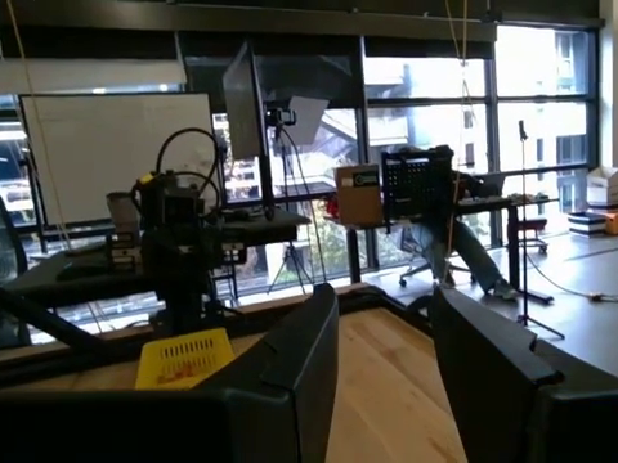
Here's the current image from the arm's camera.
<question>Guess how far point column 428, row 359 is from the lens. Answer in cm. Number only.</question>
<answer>59.3</answer>
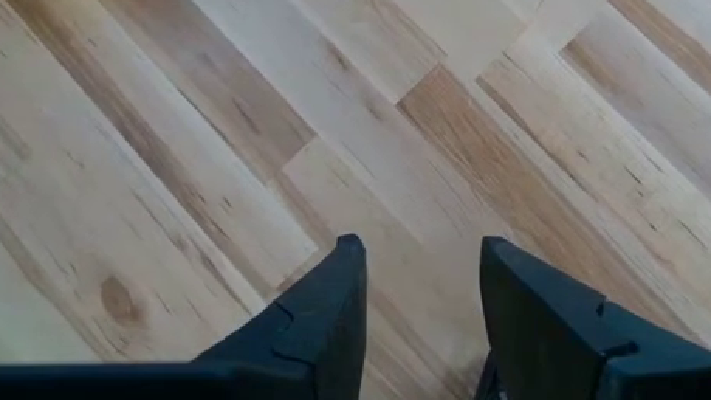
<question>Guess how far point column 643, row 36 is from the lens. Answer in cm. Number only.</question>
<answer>27.7</answer>
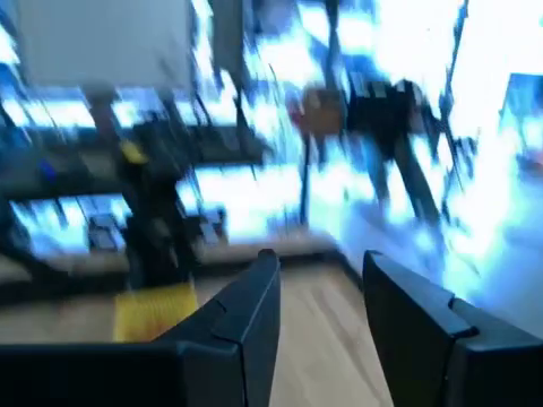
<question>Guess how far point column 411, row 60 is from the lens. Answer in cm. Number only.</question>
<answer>326.6</answer>
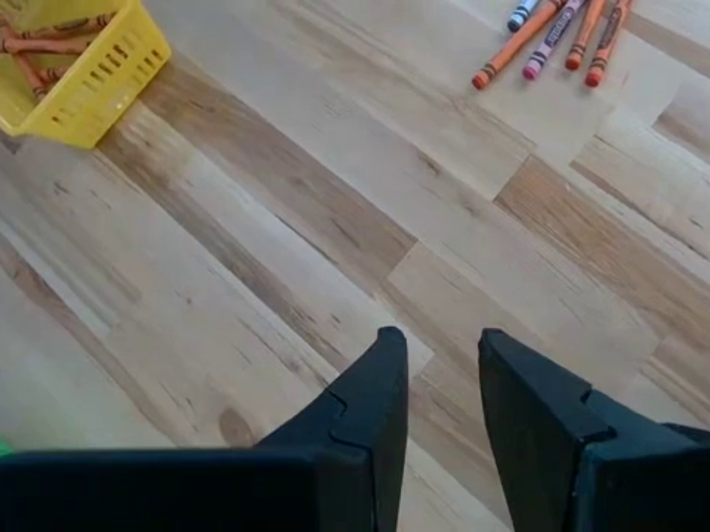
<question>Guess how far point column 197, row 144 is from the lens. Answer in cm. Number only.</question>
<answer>33.1</answer>
